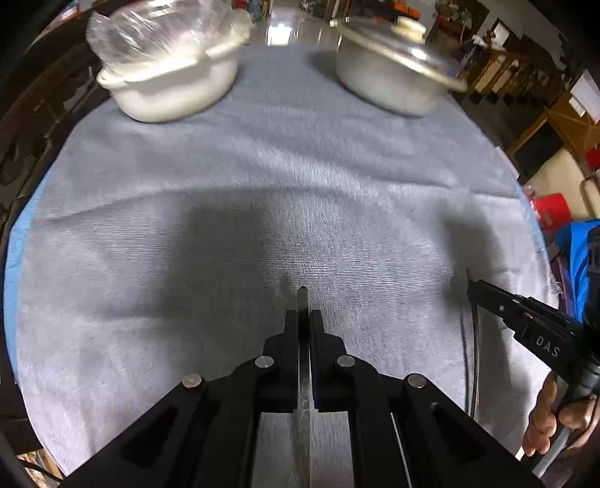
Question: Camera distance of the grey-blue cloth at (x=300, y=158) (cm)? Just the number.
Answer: 19.3

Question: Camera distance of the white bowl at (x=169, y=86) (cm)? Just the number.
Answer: 15.9

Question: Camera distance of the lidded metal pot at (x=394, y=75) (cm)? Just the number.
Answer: 21.5

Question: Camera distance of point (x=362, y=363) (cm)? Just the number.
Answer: 7.5

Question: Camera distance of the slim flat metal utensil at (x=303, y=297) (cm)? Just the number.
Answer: 12.6

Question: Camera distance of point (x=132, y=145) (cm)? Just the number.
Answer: 17.3

